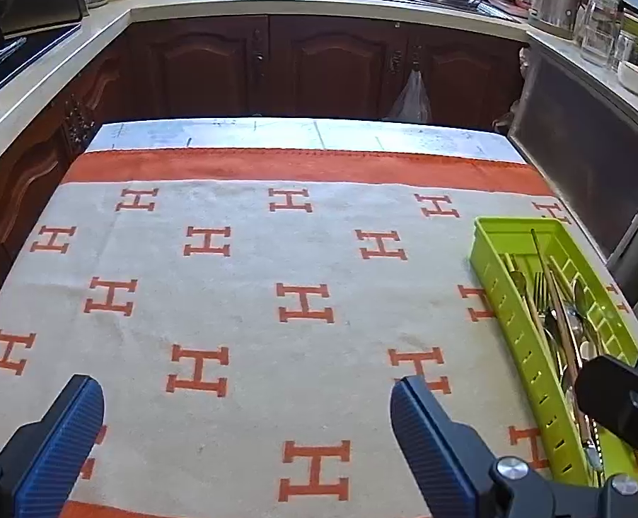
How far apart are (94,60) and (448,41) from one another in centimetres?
88.2

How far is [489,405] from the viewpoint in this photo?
0.317m

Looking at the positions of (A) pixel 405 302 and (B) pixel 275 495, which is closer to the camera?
(B) pixel 275 495

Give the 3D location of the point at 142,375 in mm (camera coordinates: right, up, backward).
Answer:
(-133, -91, -307)

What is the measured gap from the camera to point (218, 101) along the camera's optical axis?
3.551ft

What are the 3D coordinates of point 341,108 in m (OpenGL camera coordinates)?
(0.069, 0.410, -1.145)

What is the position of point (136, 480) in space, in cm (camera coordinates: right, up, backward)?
(-11.7, -15.1, -24.7)

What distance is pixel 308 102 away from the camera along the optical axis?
1.121 metres

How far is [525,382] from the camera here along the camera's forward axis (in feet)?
1.085

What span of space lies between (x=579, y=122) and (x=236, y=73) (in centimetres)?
87.2

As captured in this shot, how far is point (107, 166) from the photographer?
20.08 inches

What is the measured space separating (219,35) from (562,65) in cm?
86.4

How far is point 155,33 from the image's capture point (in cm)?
92.9

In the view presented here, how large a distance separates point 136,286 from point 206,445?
169 mm

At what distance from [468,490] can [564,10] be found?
1.406 m

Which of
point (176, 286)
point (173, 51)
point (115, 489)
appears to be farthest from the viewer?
point (173, 51)

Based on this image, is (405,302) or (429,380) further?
(405,302)

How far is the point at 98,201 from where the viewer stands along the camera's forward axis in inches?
17.97

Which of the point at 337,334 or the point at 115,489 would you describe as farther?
the point at 337,334

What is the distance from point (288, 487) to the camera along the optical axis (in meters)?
0.259

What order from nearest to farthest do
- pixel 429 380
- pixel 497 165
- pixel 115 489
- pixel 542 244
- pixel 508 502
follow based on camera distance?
pixel 508 502 → pixel 115 489 → pixel 429 380 → pixel 542 244 → pixel 497 165

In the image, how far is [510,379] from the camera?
337 millimetres

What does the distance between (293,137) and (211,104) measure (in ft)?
1.950
